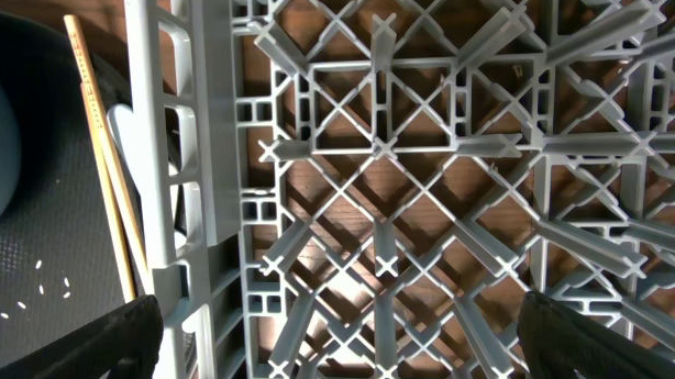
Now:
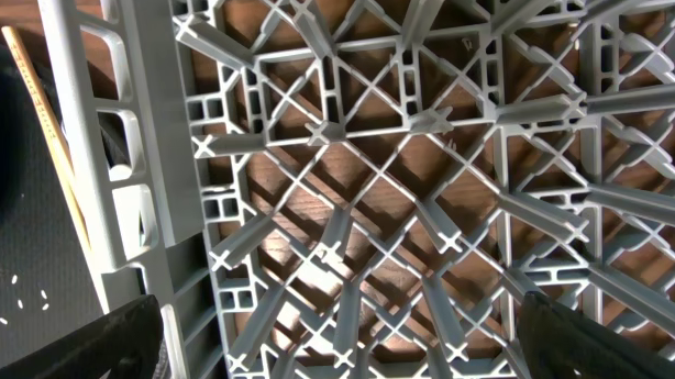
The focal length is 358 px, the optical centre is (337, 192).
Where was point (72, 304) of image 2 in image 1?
[93, 295]
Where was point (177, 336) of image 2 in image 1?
[210, 336]
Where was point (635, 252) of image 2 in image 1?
[670, 290]
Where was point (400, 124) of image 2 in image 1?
[447, 144]
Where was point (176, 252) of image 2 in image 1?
[213, 251]
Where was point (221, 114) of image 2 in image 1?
[269, 118]
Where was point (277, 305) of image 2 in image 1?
[309, 313]
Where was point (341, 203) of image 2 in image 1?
[378, 216]
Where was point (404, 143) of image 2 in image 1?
[449, 163]
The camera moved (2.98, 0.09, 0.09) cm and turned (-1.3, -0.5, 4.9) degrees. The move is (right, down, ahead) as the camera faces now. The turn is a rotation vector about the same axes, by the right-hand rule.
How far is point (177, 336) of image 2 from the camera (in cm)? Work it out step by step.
In image 1: (210, 336)
Lens distortion: small
Corrected for the turn = (210, 336) rotated by (1.3, 0.5, -4.9) degrees = (227, 336)
Disparity in x = 227 - 177 = 50 px
Pixels from centre = 227 - 337 = -110 px
Depth = (focal length * move right - pixels from centre * move ahead) / disparity = (358 * 2.98 - (-110) * 0.09) / 50 = (1066.84 - (-9.9)) / 50 = 1076.74 / 50 = 21.5 cm
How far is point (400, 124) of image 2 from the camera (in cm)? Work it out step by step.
In image 1: (447, 144)
Lens distortion: small
Corrected for the turn = (447, 144) rotated by (1.3, 0.5, -4.9) degrees = (446, 126)
Disparity in x = 446 - 400 = 46 px
Pixels from centre = 446 - 337 = 109 px
Depth = (focal length * move right - pixels from centre * move ahead) / disparity = (358 * 2.98 - 109 * 0.09) / 46 = (1066.84 - 9.81) / 46 = 1057.03 / 46 = 23.0 cm
